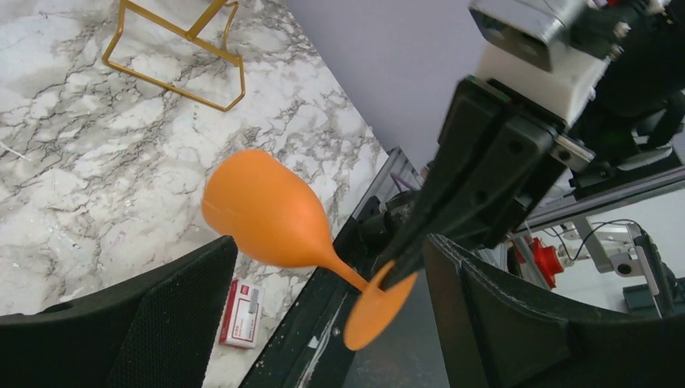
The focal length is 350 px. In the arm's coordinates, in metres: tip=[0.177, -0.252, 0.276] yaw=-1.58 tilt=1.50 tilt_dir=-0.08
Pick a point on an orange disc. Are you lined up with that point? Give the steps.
Orange disc: at (376, 307)
Going straight down, the gripper lands at: (118, 339)
Offset right in the image ≈ 0.086 m
Offset up in the image ≈ 0.000 m
Image right, in the arm's axes = (cos(yaw), sin(yaw)) = (cos(-1.58), sin(-1.58)) = (-0.009, -1.000)
Image up, in the arm's axes = (-sin(yaw), cos(yaw)) = (1.000, -0.009)
Move = offset right · image right + offset up · image up = 0.086 · (-0.009, -1.000) + 0.000 · (1.000, -0.009) = (-0.001, -0.086) m
Target = tip + move = (0.177, -0.252) + (-0.001, -0.086) = (0.176, -0.338) m
Distance to move = √((-0.001)² + (-0.086)²) = 0.086 m
Lined up (within 0.02 m)? 0.086 ≥ 0.02, so no
